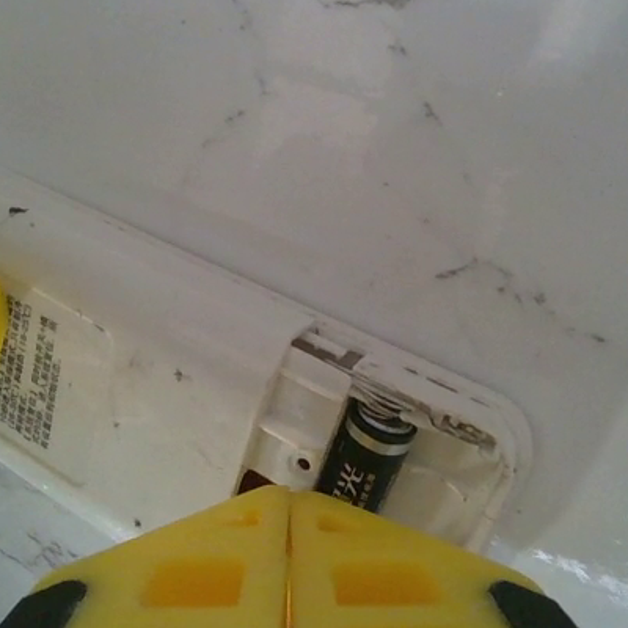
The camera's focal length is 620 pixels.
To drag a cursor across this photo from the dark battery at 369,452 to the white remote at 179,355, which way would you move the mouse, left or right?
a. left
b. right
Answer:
a.
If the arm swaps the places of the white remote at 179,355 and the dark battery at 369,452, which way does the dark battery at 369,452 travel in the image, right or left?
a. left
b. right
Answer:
a.
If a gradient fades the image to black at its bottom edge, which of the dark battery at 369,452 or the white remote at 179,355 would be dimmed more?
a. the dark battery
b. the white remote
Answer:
a.
